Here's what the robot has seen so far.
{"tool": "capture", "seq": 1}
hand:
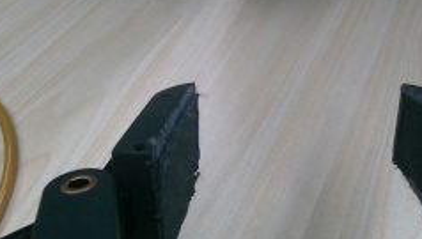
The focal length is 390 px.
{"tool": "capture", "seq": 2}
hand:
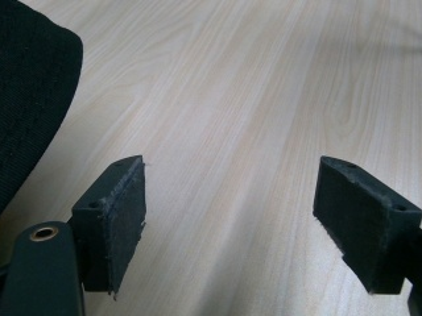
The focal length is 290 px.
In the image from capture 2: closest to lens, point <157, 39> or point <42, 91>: Point <42, 91>
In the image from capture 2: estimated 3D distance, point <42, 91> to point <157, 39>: 214 mm
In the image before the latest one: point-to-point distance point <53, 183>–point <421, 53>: 210 mm
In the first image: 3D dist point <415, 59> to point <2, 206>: 227 mm
